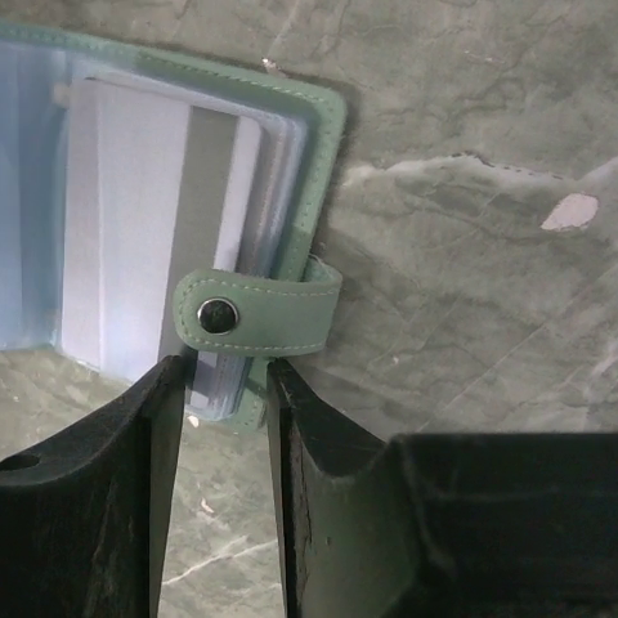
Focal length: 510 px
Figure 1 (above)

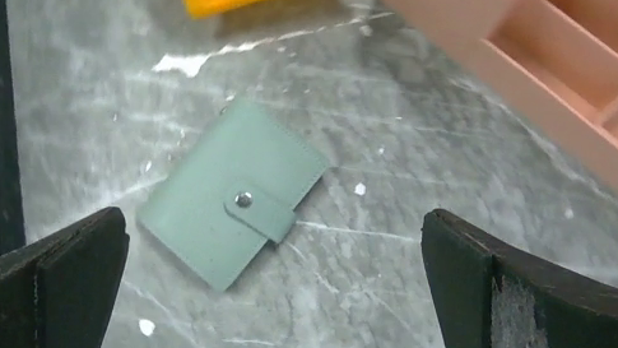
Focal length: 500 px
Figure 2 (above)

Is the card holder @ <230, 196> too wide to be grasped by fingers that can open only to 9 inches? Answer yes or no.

no

